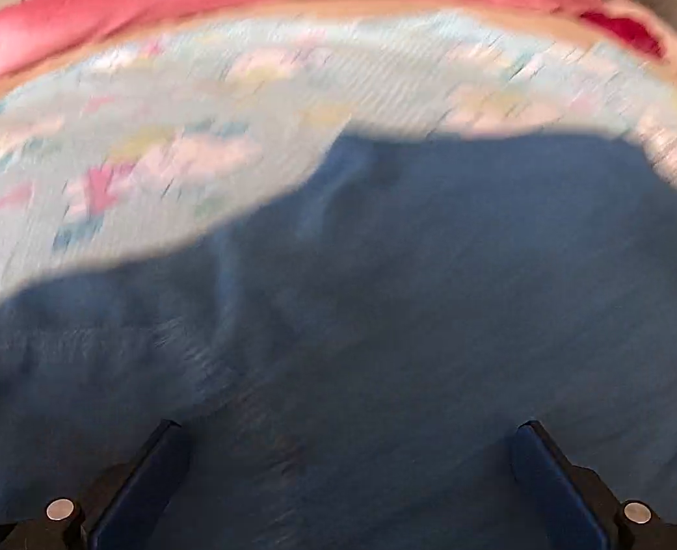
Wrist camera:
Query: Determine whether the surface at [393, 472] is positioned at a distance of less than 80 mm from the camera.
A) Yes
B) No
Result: B
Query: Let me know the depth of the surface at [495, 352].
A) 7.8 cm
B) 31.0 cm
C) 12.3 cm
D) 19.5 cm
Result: C
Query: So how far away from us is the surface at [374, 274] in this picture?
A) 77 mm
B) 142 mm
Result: B
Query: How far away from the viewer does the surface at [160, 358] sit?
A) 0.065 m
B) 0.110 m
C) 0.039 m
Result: B
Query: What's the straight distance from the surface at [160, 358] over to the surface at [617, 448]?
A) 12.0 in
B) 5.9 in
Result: B
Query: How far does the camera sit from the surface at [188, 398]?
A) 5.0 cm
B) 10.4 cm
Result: B
